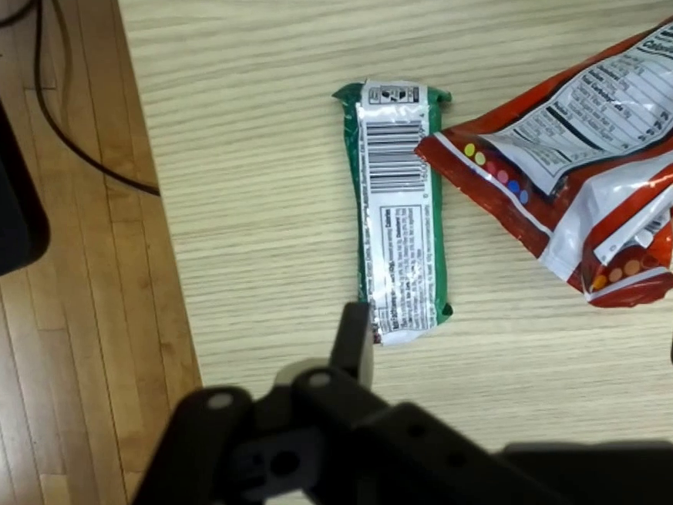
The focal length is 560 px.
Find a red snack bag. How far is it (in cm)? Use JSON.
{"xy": [612, 134], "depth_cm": 22.0}
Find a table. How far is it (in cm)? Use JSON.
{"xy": [274, 219], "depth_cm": 28.5}
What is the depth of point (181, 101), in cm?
27.3
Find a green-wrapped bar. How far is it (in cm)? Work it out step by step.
Location: (398, 211)
Endpoints: (390, 82), (421, 334)
Apparent size = sqrt((421 - 390)**2 + (334 - 82)**2) = 254 px
Physical size ~ 12.2 cm
Depth = focal length * physical size / apparent size = 560 * 12.2 / 254 = 26.9 cm
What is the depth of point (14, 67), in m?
0.972
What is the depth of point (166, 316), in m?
1.074
